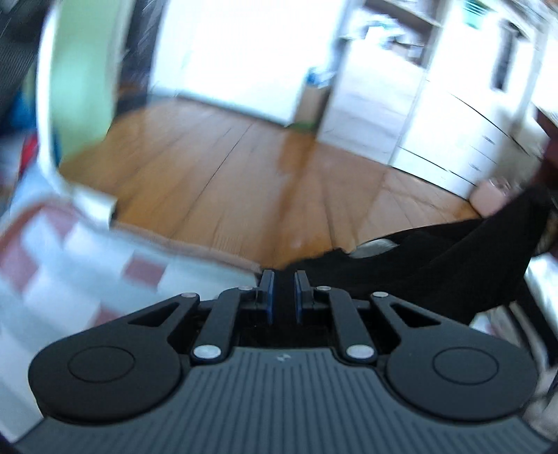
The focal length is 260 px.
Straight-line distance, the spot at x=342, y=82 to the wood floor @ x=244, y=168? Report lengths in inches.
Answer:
31.8
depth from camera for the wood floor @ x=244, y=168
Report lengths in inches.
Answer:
30.9
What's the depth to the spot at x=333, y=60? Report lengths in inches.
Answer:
48.0
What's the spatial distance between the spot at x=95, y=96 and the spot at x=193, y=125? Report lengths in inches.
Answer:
18.7
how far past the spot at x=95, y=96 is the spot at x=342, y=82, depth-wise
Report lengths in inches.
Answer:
23.1
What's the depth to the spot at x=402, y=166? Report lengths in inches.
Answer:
52.2
